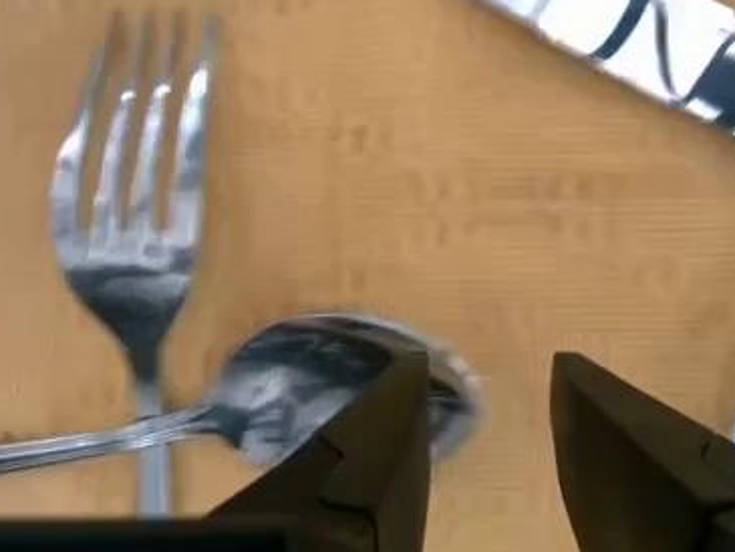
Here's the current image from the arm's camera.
Input: Move the end effector until it points at the spoon at <295, 395> — how far in each direction, sideways and vertical in mm? Answer in JSON. Count right and down as positive.
Output: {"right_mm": -38, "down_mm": 19}
Input: Move the end effector until it points at the fork at <143, 218> — how far in each direction, sideways and vertical in mm? Answer in JSON. Positive means right and down.
Output: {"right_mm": -66, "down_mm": -21}
Input: What's the forward offset of the fork at <143, 218> from the fingertips along the tool axis in mm? Answer in JSON.
Output: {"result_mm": 30}
Input: How far does the TCP still need to travel forward to reach the level of the spoon at <295, 395> in mm? Answer in JSON.
Output: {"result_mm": 28}
